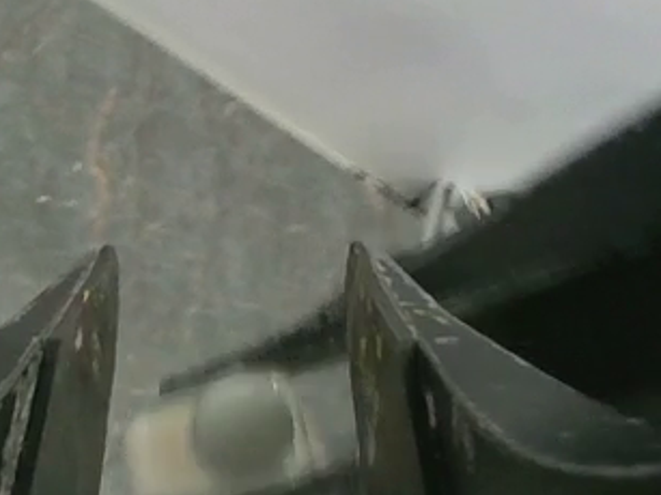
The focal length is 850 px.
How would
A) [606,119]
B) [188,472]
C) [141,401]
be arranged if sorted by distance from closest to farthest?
[188,472] → [141,401] → [606,119]

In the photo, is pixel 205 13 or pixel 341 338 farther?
pixel 205 13

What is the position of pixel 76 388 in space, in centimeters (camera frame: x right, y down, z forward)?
(-3.3, 1.8, 10.9)

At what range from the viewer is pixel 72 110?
2.406 feet

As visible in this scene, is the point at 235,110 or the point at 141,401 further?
the point at 235,110

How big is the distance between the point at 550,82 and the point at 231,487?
721 millimetres

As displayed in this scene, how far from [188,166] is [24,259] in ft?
0.615

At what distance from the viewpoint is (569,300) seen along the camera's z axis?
0.189m

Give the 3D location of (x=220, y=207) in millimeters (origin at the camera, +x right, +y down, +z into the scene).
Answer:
(-101, -37, 768)

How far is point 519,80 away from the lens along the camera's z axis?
31.97 inches

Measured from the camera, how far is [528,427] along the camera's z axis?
8.0 cm

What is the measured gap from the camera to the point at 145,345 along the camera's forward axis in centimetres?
66.2

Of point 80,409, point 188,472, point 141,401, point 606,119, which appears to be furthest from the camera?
point 606,119

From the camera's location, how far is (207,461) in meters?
0.150

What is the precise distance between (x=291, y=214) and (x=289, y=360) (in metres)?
0.626

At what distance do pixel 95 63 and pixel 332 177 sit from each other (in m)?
0.261

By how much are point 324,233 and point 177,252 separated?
6.23 inches

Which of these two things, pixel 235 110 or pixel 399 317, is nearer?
pixel 399 317

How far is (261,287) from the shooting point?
0.749 meters

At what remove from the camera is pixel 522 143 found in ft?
2.845

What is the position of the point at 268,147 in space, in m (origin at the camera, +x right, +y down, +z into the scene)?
(-0.063, -0.100, 0.835)

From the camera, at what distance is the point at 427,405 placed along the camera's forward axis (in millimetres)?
92

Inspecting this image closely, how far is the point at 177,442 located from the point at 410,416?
72mm
